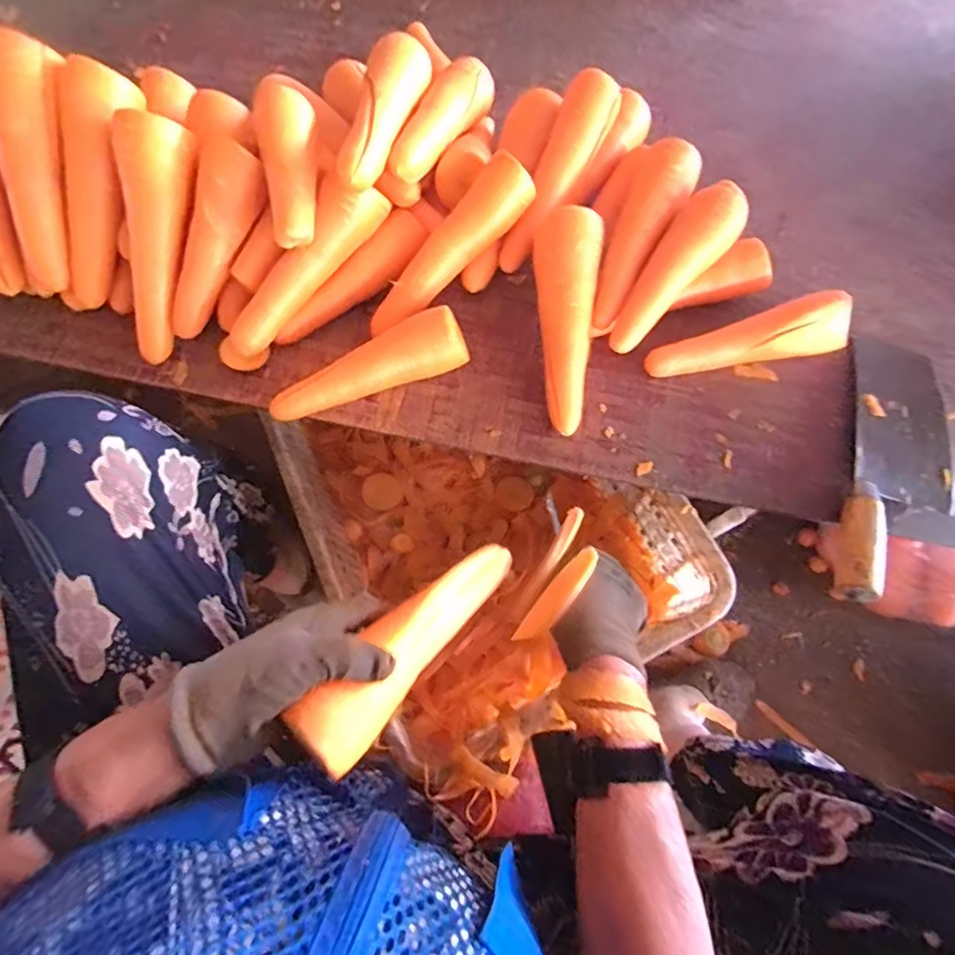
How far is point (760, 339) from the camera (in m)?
0.47
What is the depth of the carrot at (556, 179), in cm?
52.7
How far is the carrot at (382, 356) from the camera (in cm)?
48.9
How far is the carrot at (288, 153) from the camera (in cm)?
46.2
